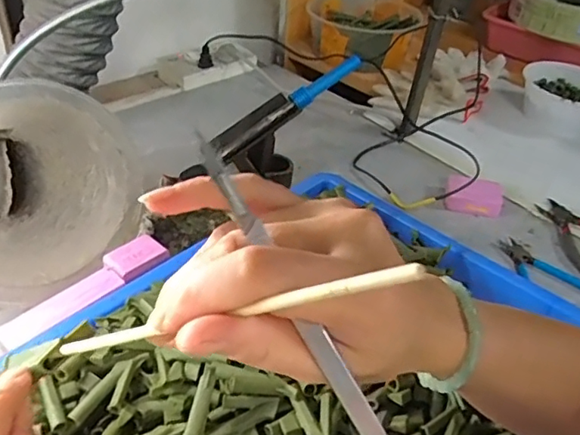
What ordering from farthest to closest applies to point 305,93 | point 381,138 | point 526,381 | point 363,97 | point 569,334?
point 363,97
point 381,138
point 305,93
point 569,334
point 526,381

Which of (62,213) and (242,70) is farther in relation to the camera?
(242,70)

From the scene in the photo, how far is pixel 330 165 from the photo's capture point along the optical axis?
2.769ft

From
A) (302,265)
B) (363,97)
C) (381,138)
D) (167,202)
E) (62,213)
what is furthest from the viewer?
(363,97)

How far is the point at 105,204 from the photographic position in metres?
0.628

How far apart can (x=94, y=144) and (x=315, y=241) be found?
18.48 inches

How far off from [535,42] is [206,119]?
714 mm

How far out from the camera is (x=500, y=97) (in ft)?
3.385

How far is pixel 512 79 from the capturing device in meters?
1.078

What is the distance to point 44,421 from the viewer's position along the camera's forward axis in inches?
15.55

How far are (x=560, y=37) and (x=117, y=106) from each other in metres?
0.886

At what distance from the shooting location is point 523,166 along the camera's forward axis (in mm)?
838

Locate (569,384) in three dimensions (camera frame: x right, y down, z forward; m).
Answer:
(0.169, 0.101, 0.321)

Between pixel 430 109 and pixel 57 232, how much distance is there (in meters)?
0.631

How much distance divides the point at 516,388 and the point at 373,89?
810mm

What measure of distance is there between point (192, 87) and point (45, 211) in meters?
0.465

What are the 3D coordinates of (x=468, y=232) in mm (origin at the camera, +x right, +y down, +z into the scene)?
(245, 20, 730)

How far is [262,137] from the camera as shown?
0.735 metres

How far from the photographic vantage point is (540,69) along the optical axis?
94.2 centimetres

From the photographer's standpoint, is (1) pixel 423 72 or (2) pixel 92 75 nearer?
(2) pixel 92 75

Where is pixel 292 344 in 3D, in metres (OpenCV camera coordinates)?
(0.001, 0.046, 0.198)

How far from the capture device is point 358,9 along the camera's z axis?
51.16 inches

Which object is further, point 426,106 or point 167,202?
point 426,106
